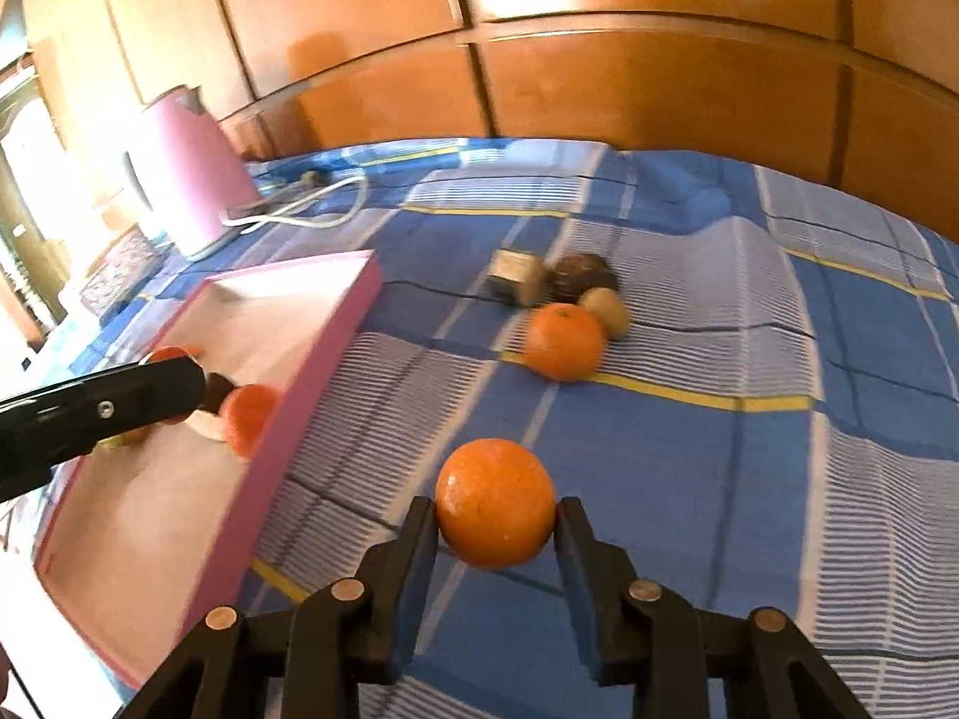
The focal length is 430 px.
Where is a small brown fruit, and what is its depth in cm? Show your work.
Location: (607, 311)
Edge pixels: (589, 290), (627, 331)
Span in the image = √((627 - 589)² + (331 - 290)²) = 56 px
Actual span ≈ 3.0 cm
Distance from the camera = focal length × actual span / span in the image = 430 × 3.0 / 56 = 23.0 cm
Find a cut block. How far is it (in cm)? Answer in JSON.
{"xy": [515, 274], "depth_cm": 24.1}
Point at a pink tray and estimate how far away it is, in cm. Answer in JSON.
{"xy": [309, 382], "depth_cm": 21.8}
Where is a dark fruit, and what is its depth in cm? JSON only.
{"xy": [578, 274], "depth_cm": 23.7}
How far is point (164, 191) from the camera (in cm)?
38.7
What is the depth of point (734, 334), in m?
0.20
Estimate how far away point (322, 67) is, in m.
0.41
